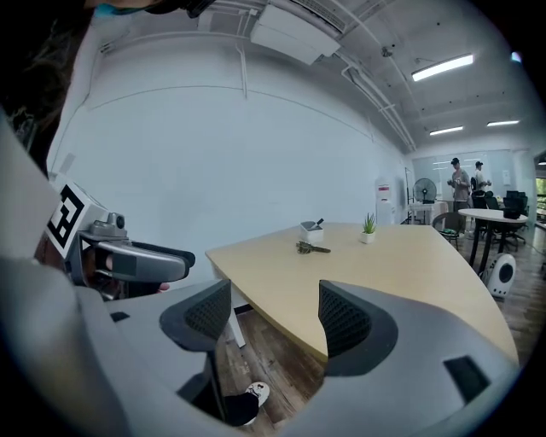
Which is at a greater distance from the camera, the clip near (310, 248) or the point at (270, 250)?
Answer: The point at (270, 250)
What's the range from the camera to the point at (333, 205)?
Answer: Around 1.514 metres
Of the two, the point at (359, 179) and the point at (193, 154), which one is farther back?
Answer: The point at (359, 179)
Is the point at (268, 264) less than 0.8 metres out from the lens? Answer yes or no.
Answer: Yes
